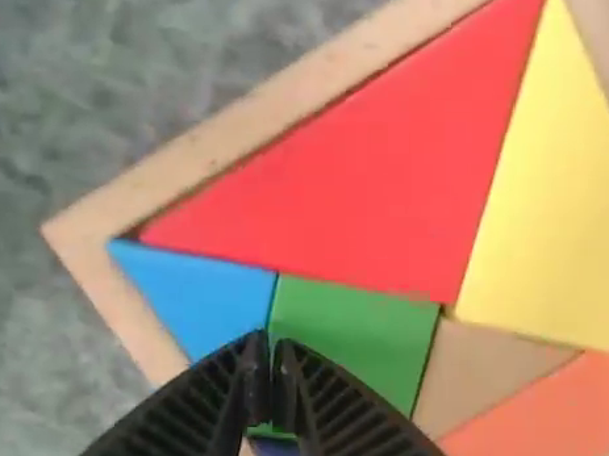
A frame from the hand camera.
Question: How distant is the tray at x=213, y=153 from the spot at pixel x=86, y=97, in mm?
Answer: 27mm.

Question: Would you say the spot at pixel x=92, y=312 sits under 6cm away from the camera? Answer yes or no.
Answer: No.

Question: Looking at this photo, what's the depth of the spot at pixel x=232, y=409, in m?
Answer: 0.10m.

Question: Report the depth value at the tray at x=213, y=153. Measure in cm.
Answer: 12cm.

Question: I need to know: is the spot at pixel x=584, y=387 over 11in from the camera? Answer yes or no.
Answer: No.

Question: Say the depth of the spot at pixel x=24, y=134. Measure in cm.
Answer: 12cm.

